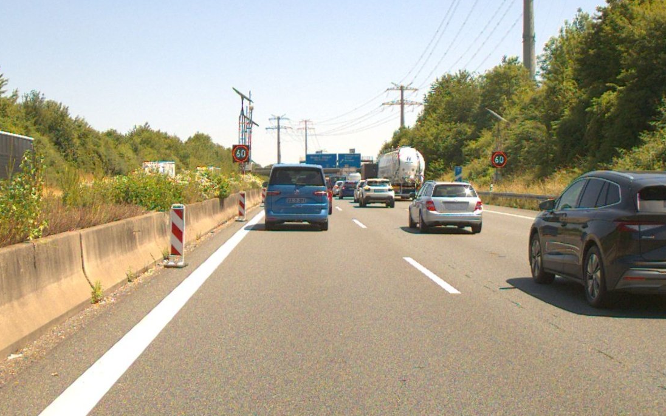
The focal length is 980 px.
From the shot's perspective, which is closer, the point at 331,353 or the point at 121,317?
the point at 331,353

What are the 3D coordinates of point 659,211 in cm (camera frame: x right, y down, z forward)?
(354, 3, 1078)

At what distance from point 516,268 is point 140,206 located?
690 centimetres

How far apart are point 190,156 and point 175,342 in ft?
60.8

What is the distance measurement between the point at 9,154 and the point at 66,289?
185 centimetres

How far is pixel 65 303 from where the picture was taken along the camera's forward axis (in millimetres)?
10342

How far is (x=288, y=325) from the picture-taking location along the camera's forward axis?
10.1m

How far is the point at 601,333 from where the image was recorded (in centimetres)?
1000

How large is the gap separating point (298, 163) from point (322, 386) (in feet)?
70.2

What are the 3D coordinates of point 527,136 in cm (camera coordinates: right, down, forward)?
(1529, -537, 7793)

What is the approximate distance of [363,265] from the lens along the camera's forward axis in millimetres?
17325

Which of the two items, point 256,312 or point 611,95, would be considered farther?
point 611,95

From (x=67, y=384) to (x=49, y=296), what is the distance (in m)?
2.95

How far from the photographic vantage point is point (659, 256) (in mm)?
10755

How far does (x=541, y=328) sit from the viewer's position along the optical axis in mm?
10275

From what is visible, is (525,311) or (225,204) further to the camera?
(225,204)

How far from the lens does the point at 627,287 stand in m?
11.2

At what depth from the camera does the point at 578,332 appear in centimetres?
1008

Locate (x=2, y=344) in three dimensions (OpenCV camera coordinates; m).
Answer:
(-2.71, 1.06, 7.98)

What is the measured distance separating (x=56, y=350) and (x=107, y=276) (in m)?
4.10

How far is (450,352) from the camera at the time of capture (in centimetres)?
871

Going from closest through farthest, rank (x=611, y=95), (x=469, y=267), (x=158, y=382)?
(x=158, y=382), (x=469, y=267), (x=611, y=95)

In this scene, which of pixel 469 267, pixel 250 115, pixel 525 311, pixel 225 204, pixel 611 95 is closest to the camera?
pixel 525 311
